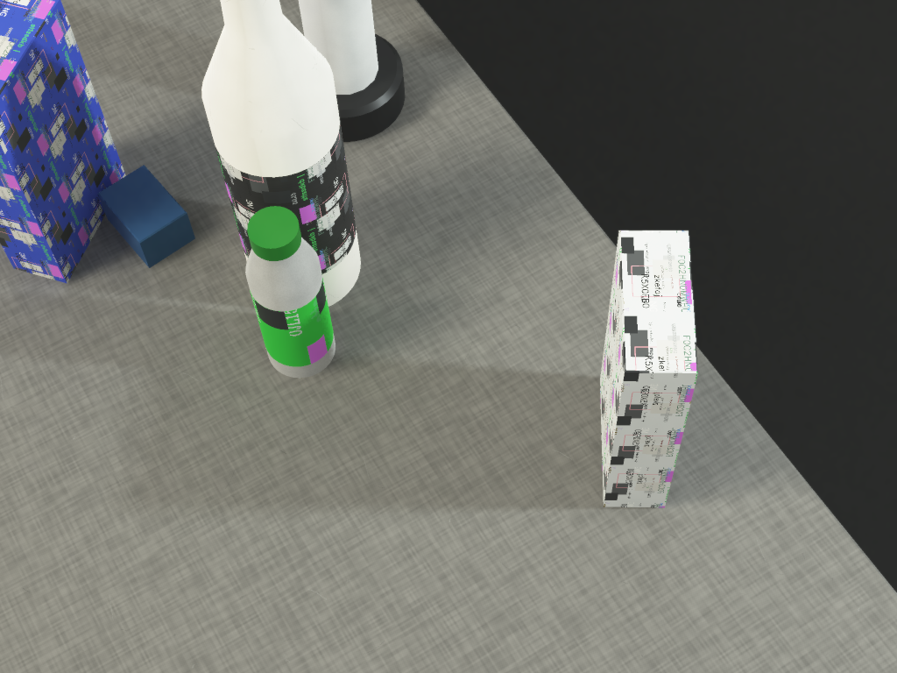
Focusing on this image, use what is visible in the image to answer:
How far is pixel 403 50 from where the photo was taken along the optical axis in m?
1.072

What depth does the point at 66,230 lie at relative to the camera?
3.119ft

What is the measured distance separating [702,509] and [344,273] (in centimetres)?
27.7

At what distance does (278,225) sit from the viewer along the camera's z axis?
0.823 metres

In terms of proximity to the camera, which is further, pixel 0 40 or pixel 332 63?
pixel 332 63

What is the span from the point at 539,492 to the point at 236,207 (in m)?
0.257

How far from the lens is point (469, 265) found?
97.2cm

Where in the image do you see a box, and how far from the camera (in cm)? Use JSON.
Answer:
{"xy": [646, 366], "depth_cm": 73.1}

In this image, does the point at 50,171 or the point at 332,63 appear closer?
the point at 50,171

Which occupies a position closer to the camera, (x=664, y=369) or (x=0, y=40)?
(x=664, y=369)

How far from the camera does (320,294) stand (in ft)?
2.854

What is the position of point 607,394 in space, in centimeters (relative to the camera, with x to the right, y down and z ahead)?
(9.5, 3.5, 85.2)

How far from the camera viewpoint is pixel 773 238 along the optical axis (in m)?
1.890

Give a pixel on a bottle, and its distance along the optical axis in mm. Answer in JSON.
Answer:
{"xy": [288, 294], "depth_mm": 846}

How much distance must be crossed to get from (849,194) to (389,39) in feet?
3.376

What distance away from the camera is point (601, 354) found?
3.060ft

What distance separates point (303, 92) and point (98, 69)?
0.342 meters

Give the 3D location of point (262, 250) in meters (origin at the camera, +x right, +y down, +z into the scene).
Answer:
(-0.107, -0.050, 0.818)

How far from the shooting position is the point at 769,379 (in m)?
1.782
